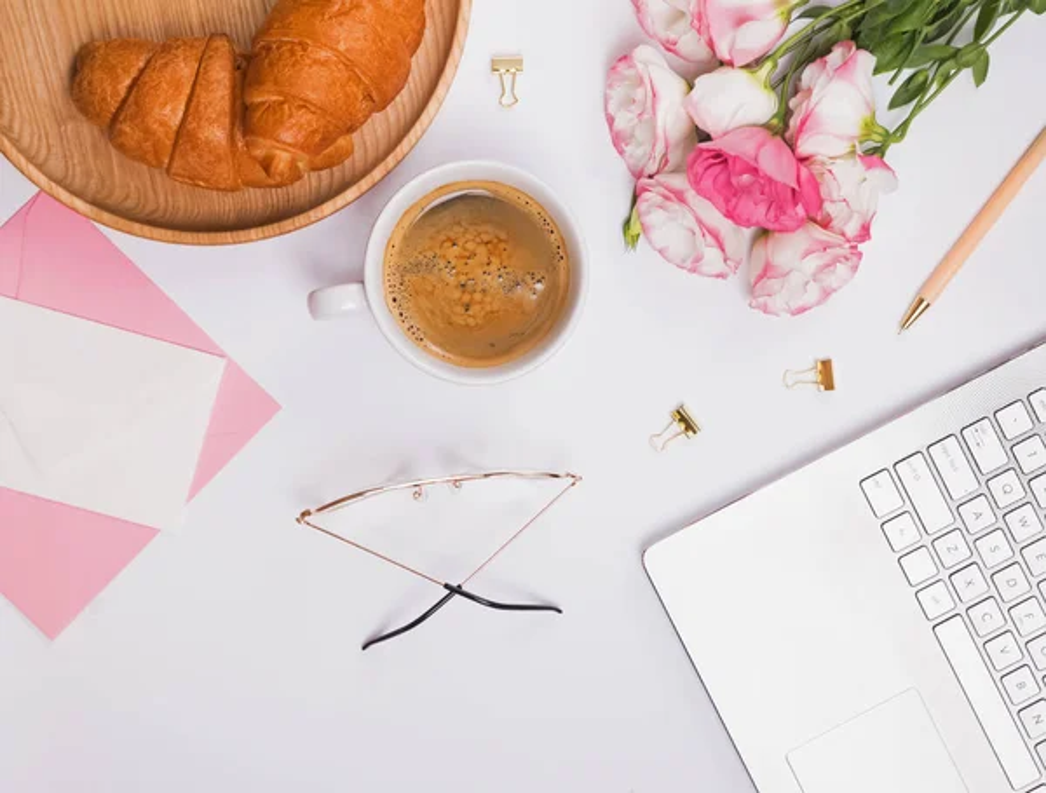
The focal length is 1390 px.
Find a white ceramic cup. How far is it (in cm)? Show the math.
Pixel: (375, 274)
Opposite edges: (309, 302), (584, 250)
Size in pixels = √((584 − 309)² + (302 − 250)²) = 280 px
Actual size ≈ 12.5 cm
Depth = focal length × actual size ÷ size in pixels = 1390 × 12.5 ÷ 280 = 62.1 cm
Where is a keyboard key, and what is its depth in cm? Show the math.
Pixel: (924, 494)
Opposite edges: (909, 457), (942, 528)
Size in pixels = √((942 − 909)² + (528 − 457)²) = 78 px
Actual size ≈ 3.8 cm
Depth = focal length × actual size ÷ size in pixels = 1390 × 3.8 ÷ 78 = 67.7 cm
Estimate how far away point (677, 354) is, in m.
0.67
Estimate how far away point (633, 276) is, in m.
0.67
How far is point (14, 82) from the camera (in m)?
0.60
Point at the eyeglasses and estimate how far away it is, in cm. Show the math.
Pixel: (434, 579)
Opposite edges: (298, 523), (577, 481)
Size in pixels = √((577 − 298)² + (523 − 481)²) = 282 px
Actual size ≈ 13.6 cm
Depth = focal length × actual size ÷ size in pixels = 1390 × 13.6 ÷ 282 = 67.0 cm
